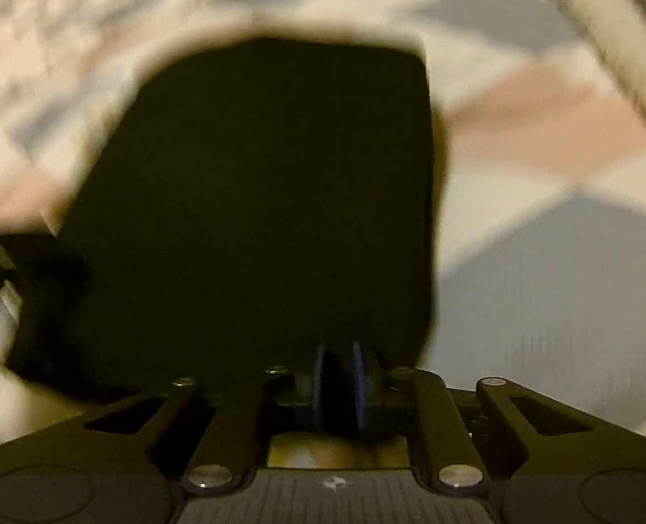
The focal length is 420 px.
Q: How far is the point at (86, 241) from the black cloth located at (256, 203), in centimeters?
A: 11.0 cm
Q: Estimate depth: the black cloth located at (256, 203). I need it in centimeters.
A: 19.9 cm
Q: Depth of the point at (86, 241) from the viewer, in centimeters?
A: 22.0 cm
Q: Give the depth of the point at (568, 199) relative to the camera. I need it in centimeters.
A: 18.9 cm
Q: Quick one: depth of the point at (524, 57), in centimeters?
A: 26.2 cm
